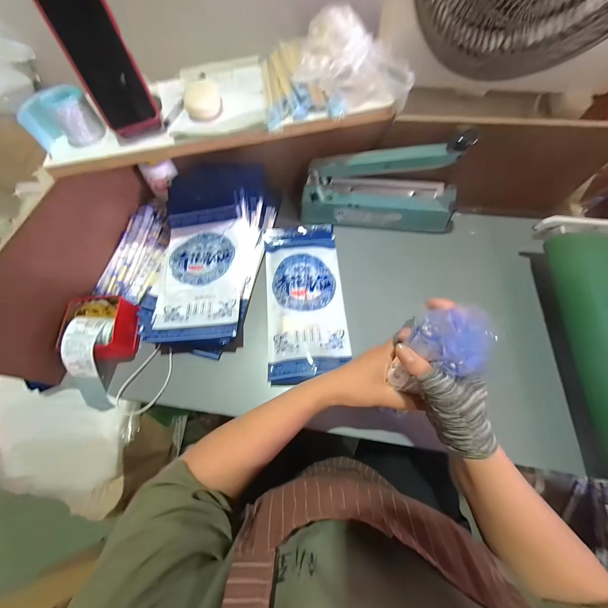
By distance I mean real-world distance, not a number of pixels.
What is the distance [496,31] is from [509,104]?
0.119 meters

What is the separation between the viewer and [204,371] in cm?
45.1

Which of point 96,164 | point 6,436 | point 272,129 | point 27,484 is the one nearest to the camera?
point 272,129

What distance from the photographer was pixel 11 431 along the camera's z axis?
24.17 inches

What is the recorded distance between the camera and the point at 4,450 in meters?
0.605

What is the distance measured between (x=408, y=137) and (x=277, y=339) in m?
0.415

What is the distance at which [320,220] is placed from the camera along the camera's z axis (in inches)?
21.70

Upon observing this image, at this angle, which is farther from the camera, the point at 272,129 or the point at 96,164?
the point at 96,164

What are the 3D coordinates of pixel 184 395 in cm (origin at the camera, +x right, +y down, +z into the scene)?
(-20.3, 15.5, 43.8)

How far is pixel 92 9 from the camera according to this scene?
0.339 m

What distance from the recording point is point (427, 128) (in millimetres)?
424

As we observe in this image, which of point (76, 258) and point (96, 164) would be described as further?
point (76, 258)

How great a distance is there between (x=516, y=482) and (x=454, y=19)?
619 mm

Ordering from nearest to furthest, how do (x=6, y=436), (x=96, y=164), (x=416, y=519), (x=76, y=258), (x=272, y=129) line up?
(x=416, y=519) → (x=272, y=129) → (x=96, y=164) → (x=76, y=258) → (x=6, y=436)

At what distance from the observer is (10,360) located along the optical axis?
0.433 meters

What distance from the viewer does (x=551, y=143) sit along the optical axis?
615mm

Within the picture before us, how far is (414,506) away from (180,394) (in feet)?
1.219

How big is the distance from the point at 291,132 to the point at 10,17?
94.7cm

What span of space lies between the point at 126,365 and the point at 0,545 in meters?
1.236

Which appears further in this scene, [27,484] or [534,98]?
[27,484]

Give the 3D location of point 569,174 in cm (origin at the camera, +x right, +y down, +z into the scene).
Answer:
(62.2, -30.4, 60.3)

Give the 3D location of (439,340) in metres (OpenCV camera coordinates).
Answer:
(0.118, 0.032, 0.223)

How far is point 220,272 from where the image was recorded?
1.611 feet
